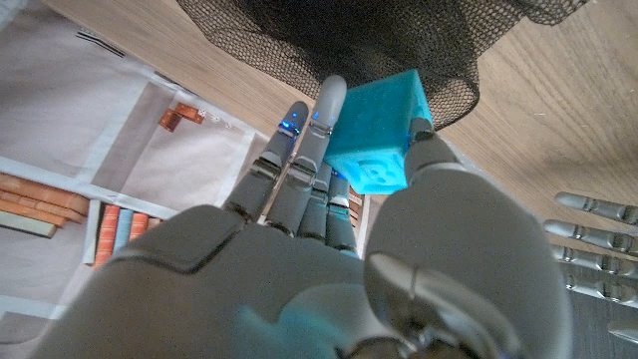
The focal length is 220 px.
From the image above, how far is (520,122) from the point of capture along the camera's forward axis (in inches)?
9.59

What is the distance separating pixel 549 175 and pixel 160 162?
1.949 ft

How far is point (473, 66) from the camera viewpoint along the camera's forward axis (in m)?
0.20

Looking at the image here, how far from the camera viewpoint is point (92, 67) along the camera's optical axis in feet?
1.19

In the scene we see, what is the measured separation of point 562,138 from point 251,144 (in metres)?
0.46

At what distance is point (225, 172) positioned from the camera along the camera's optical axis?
1.395 feet

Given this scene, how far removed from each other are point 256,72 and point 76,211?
1.093 feet

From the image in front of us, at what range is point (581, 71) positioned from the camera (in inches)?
7.18

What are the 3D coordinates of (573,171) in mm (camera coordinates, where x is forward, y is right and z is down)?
(279, 316, -19)

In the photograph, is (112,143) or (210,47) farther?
(112,143)

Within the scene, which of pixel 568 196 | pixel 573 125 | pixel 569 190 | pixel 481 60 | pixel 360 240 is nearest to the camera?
pixel 481 60

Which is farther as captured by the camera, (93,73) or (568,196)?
(93,73)

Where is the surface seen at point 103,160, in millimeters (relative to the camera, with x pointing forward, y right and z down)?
(353, -350, -40)

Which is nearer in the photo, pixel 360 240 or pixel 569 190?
pixel 569 190

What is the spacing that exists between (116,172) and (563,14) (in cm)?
53.7

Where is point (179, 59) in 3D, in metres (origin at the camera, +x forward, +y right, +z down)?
(0.343, -0.221, -0.183)

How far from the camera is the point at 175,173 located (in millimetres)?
392

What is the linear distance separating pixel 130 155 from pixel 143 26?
18.2 cm

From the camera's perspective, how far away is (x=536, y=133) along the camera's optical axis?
248 mm

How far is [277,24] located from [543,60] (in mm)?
239

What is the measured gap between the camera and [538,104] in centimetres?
21.9

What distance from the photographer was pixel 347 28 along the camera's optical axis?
0.21 meters

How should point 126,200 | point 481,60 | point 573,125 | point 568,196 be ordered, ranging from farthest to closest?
point 126,200
point 568,196
point 573,125
point 481,60
